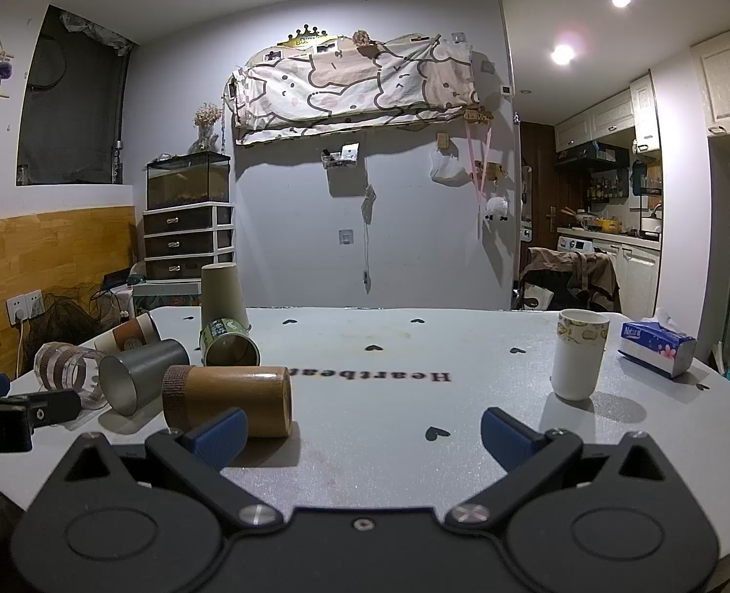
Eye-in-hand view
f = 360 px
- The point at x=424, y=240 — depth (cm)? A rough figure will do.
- About 133cm
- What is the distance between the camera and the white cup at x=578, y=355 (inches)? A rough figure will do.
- About 14in
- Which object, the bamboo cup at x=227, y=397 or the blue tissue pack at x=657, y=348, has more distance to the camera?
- The blue tissue pack
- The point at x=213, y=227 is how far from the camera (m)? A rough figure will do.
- About 1.19m
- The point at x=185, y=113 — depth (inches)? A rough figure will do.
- About 51in
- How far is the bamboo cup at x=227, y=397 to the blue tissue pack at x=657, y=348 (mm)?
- About 559mm
